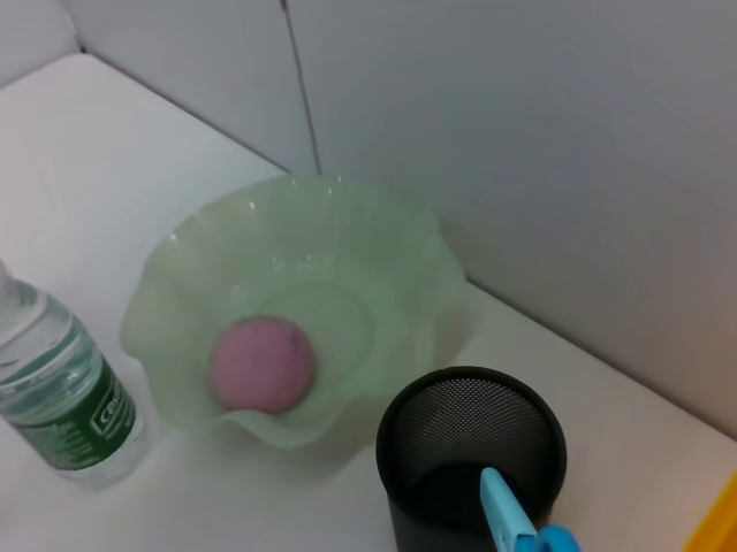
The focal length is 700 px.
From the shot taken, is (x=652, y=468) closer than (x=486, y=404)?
No

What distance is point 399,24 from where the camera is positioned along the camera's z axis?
0.39 metres

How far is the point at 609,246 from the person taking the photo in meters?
0.38

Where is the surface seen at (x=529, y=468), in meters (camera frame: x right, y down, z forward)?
(0.075, 0.094, 0.345)

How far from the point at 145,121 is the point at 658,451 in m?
0.53

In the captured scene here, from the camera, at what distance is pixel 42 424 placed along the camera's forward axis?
0.36m

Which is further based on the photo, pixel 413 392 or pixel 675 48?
pixel 413 392

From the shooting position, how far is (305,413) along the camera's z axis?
17.39 inches

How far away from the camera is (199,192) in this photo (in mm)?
599

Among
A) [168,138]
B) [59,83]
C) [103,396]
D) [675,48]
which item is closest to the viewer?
[675,48]

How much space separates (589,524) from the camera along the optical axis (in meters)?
0.38

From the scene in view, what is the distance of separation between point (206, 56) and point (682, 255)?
411mm

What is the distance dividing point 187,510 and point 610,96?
1.056 ft

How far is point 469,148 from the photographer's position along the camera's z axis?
1.360 ft

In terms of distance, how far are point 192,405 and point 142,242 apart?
0.662 feet

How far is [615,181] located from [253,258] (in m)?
0.26

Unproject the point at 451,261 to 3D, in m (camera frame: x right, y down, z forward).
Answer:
(0.048, -0.010, 0.443)

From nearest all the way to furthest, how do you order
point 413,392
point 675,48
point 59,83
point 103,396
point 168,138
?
point 675,48 → point 413,392 → point 103,396 → point 168,138 → point 59,83

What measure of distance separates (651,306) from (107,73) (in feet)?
1.98

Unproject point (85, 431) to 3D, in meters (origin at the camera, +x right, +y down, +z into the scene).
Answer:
(-0.157, 0.084, 0.381)

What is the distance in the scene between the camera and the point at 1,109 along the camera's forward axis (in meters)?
0.71

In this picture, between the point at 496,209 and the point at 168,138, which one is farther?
the point at 168,138

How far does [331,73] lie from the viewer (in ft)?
1.53
